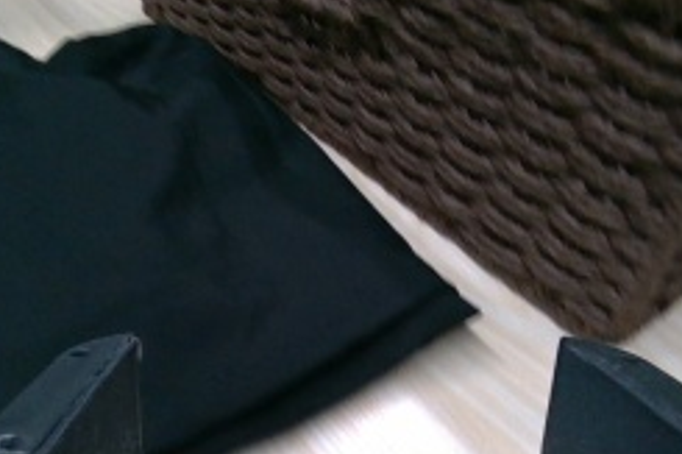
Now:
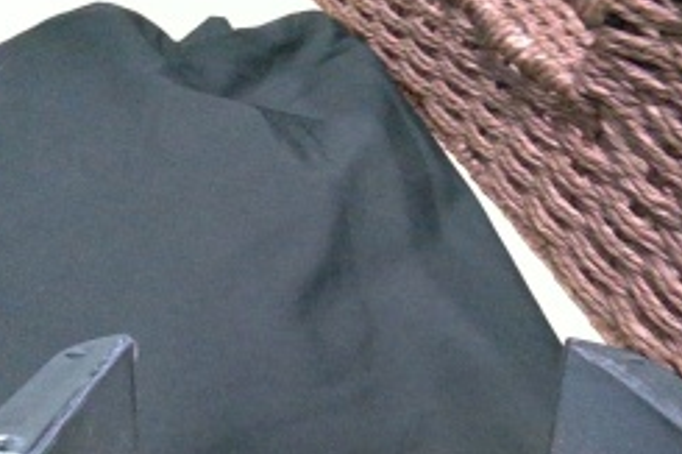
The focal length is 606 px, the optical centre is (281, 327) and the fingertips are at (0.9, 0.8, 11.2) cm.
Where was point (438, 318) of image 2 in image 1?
[282, 217]
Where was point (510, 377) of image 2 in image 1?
[349, 249]
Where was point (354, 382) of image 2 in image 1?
[211, 265]
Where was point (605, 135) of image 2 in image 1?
[385, 49]
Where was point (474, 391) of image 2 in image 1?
[317, 260]
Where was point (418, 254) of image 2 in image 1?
[262, 176]
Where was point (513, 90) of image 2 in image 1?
[320, 43]
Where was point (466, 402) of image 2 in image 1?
[311, 269]
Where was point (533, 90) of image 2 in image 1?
[331, 35]
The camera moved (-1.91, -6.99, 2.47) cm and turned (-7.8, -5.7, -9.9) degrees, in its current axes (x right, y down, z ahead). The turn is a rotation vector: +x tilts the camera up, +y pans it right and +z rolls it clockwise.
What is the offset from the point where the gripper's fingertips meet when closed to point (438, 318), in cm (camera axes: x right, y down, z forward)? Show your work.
In image 1: (282, 217)
Lens distortion: small
With the camera's turn undone = (282, 217) rotated by (7.8, 5.7, 9.9) degrees = (370, 136)
Shift in y = 136 - 318 = -182 px
Pixels from centre = 136 - 327 = -191 px
Depth = (focal length · move down - pixels from centre · move ahead) / shift = (606 · (-6.99) - (-191) · 2.47) / (-182) = (-4235.94 - (-471.77)) / (-182) = -3764.17 / (-182) = 20.7 cm
Right of the camera = (x - centre x) · depth / focal length = (438 - 281) · 20.7 / 606 = 5.4 cm
Down from the camera = (y - centre y) · depth / focal length = (318 - 327) · 20.7 / 606 = -0.3 cm
Offset = (right, down, depth) - fingertips = (5.4, -0.3, 20.7) - (0.9, 0.8, 11.2) = (4.5, -1.1, 9.5) cm
Would closing now pinch that exact spot? no
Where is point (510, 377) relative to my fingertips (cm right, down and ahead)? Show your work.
In image 1: (349, 249)
Lens distortion: small
With the camera's turn undone = (349, 249) rotated by (7.8, 5.7, 9.9) degrees = (434, 180)
Shift in y = 180 - 377 = -197 px
Pixels from centre = 180 - 327 = -147 px
Depth = (focal length · move down - pixels from centre · move ahead) / shift = (606 · (-6.99) - (-147) · 2.47) / (-197) = (-4235.94 - (-363.09)) / (-197) = -3872.85 / (-197) = 19.7 cm
Right of the camera = (x - centre x) · depth / focal length = (510 - 281) · 19.7 / 606 = 7.4 cm
Down from the camera = (y - centre y) · depth / focal length = (377 - 327) · 19.7 / 606 = 1.6 cm
Offset = (right, down, depth) - fingertips = (7.4, 1.6, 19.7) - (0.9, 0.8, 11.2) = (6.5, 0.8, 8.5) cm
Would closing now pinch that exact spot? no
